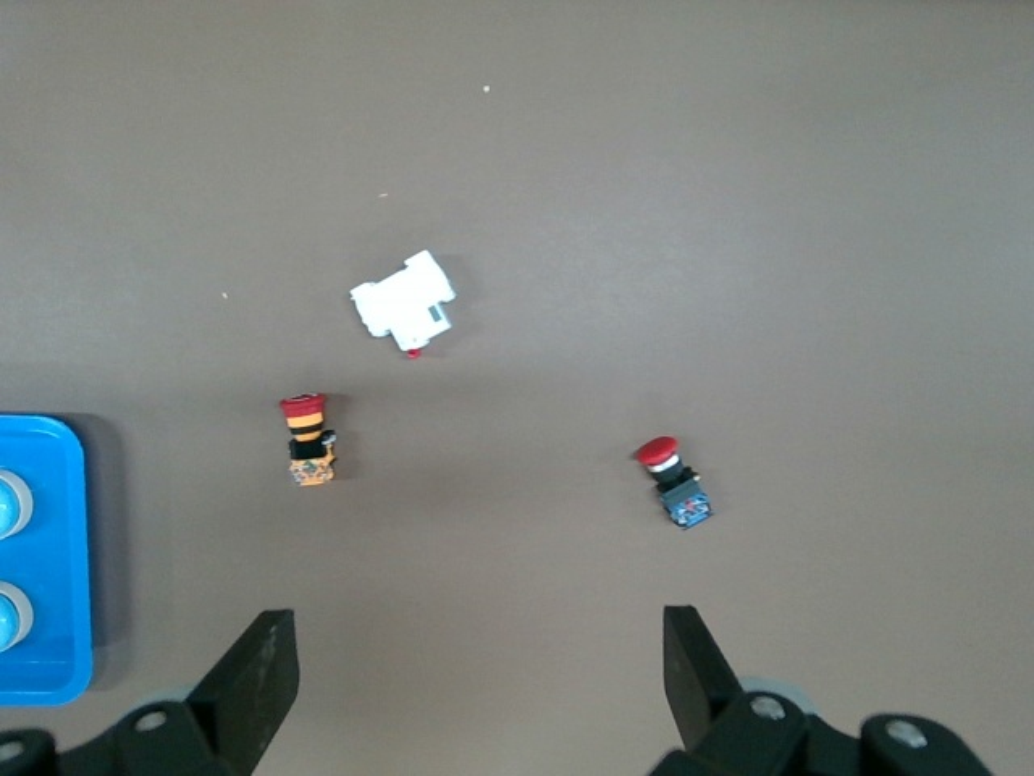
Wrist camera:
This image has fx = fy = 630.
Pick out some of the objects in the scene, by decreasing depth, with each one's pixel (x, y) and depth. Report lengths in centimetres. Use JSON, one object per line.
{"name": "blue plastic tray", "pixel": [47, 560], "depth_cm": 57.1}
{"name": "white and blue cup", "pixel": [16, 501], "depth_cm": 54.6}
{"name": "white toy", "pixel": [406, 306], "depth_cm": 52.5}

